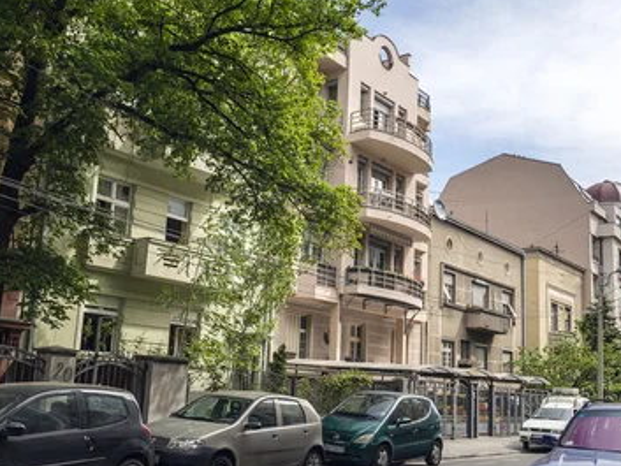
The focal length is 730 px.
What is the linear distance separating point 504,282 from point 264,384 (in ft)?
74.5

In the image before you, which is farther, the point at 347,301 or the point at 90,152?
the point at 347,301

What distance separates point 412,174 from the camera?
32463 millimetres

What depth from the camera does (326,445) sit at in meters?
16.4

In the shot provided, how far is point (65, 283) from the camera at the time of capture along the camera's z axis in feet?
44.9

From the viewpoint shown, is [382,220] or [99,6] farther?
[382,220]

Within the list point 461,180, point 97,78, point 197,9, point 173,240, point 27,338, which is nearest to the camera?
point 97,78

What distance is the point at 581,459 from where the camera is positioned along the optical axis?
25.2 ft

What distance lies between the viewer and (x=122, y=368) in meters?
15.8

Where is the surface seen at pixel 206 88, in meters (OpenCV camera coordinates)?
(-2.24, -3.11, 15.70)

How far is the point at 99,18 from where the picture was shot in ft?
44.5

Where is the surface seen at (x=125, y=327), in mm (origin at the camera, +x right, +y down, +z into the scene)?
(-5418, 2787, 21135)

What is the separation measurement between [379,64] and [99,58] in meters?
19.7

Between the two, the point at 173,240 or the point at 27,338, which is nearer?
the point at 27,338

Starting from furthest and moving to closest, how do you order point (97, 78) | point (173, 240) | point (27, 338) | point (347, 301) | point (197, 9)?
point (347, 301) → point (173, 240) → point (27, 338) → point (197, 9) → point (97, 78)

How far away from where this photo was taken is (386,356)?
3114cm

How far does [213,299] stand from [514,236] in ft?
110

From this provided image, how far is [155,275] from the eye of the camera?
2084cm

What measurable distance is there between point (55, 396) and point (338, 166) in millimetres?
19543

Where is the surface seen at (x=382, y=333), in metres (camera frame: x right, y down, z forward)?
(3.05, 4.26, 30.92)

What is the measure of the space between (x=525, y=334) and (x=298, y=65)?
29850 mm

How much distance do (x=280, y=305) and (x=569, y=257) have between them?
3425cm

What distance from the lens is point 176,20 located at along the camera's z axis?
15119mm
